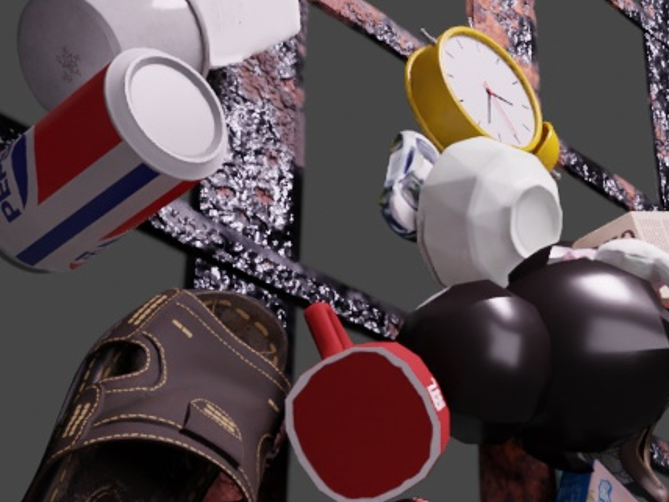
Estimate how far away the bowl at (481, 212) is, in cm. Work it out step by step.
Endpoints: (488, 137), (488, 280)
Real span ≈ 10.1 cm
Span in the image = 280 - 137 = 143 px
Focal length ≈ 1430 px
Depth = focal length × real span / span in the image = 1430 × 10.1 / 143 = 101.0 cm
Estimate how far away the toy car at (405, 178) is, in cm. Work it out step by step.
Endpoints: (420, 132), (393, 232)
Real span ≈ 7.3 cm
Span in the image = √((420 - 393)² + (232 - 132)²) = 104 px
Depth = focal length × real span / span in the image = 1430 × 7.3 / 104 = 100.4 cm
